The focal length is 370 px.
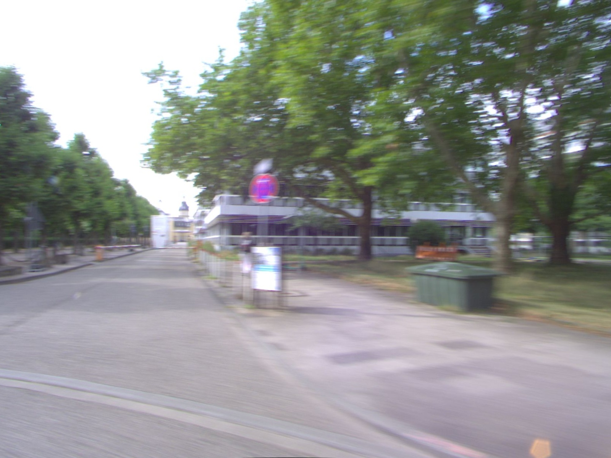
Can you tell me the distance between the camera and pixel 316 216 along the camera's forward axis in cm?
3236

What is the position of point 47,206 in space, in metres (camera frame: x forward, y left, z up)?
(24.37, 17.36, 1.45)

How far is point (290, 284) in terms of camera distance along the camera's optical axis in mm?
12182

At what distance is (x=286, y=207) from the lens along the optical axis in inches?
1438

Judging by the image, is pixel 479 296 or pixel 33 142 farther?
pixel 33 142

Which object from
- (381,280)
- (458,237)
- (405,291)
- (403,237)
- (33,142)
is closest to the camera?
(405,291)

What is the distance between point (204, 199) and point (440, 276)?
64.7 feet

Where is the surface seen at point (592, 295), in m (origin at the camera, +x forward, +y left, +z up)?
(9.08, -6.68, -1.50)

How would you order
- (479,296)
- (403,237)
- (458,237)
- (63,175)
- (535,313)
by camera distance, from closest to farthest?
(535,313) → (479,296) → (63,175) → (403,237) → (458,237)

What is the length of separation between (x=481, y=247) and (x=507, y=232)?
3046 cm

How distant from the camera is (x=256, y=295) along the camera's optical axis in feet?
31.6

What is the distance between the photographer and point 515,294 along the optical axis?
378 inches

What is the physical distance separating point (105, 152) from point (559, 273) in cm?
4029

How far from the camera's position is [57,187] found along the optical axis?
2415cm

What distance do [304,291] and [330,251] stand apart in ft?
87.9

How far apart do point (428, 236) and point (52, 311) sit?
3251 cm

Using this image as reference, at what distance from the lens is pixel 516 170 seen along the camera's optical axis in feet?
38.0

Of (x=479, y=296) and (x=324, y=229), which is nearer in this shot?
(x=479, y=296)

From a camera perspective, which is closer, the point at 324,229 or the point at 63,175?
the point at 63,175

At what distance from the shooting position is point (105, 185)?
108 ft

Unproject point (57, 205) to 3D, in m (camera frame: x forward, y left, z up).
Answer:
(24.58, 16.82, 1.52)

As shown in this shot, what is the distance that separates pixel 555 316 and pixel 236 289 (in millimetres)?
7394

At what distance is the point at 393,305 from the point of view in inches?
327
